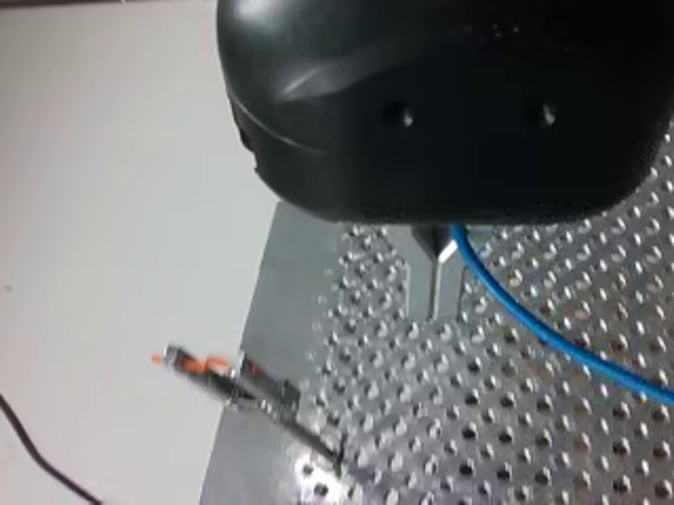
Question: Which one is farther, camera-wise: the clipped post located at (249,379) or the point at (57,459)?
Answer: The point at (57,459)

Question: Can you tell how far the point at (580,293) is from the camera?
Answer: Approx. 37.3 centimeters

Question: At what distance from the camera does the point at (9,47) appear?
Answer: Approx. 67.4 centimeters

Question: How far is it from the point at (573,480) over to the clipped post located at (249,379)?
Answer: Approx. 19.5 centimeters

